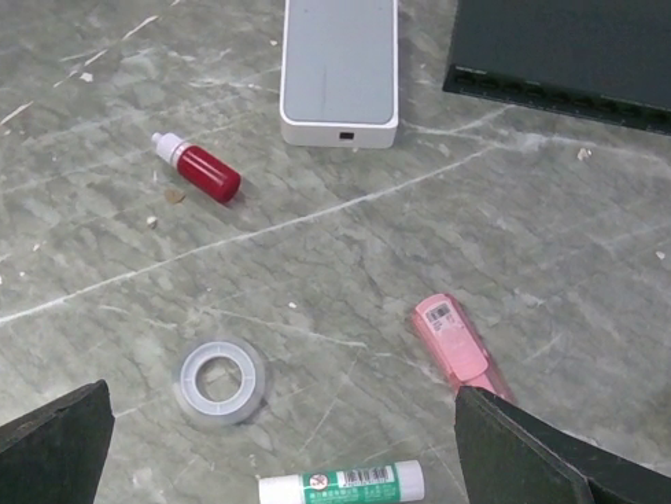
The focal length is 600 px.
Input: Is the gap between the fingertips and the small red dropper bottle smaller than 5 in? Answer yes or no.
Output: No
